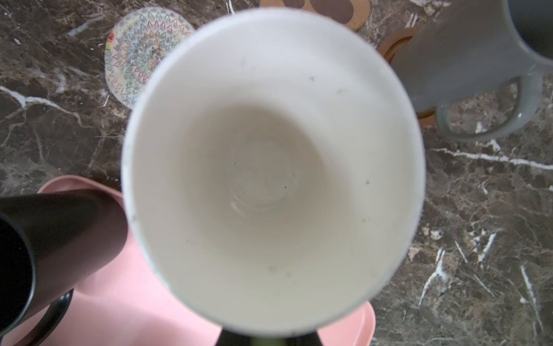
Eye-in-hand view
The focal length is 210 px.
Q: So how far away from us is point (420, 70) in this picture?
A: 201 millimeters
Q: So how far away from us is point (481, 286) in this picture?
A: 272 millimeters
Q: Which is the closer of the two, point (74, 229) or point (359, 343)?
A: point (74, 229)
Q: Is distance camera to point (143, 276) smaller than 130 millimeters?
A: no
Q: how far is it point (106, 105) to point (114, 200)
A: 96 millimeters
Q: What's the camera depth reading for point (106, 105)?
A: 217 millimeters
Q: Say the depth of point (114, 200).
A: 213 millimeters
